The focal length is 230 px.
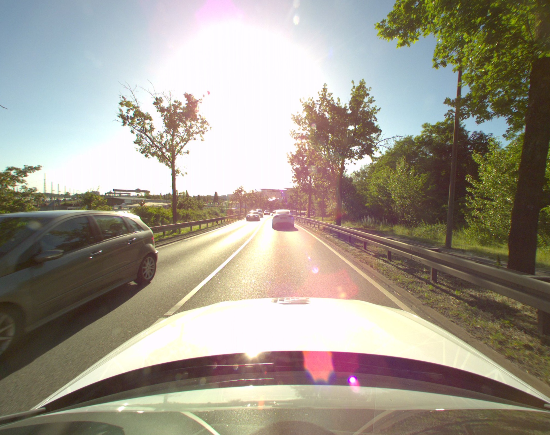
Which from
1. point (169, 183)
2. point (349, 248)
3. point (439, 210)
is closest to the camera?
point (349, 248)

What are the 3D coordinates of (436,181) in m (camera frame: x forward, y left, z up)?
(25.23, -18.18, 3.97)

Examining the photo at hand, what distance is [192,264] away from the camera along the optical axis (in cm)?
706

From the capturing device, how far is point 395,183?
1971 cm

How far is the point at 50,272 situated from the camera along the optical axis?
3206mm

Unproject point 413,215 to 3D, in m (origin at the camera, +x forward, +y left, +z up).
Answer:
(18.86, -11.52, 0.15)

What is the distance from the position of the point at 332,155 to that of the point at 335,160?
91 cm

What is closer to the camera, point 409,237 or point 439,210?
point 409,237

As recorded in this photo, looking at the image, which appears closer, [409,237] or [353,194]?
[409,237]

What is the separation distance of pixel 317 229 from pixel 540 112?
44.9 feet

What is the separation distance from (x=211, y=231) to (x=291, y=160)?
1409cm

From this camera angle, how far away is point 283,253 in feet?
27.0

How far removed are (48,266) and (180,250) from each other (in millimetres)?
6239

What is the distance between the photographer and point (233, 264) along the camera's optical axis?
6.92m

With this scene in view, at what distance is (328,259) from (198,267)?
12.4 feet

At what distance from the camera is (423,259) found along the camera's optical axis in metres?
4.37

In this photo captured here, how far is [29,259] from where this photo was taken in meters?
3.34

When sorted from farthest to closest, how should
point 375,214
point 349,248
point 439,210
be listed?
point 375,214
point 439,210
point 349,248

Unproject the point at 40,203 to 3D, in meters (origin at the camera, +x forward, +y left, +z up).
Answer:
(12.08, 11.41, 0.71)

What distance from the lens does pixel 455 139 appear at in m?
8.87

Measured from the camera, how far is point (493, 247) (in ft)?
29.9

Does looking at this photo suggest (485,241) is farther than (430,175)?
No

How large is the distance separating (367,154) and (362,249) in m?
8.07
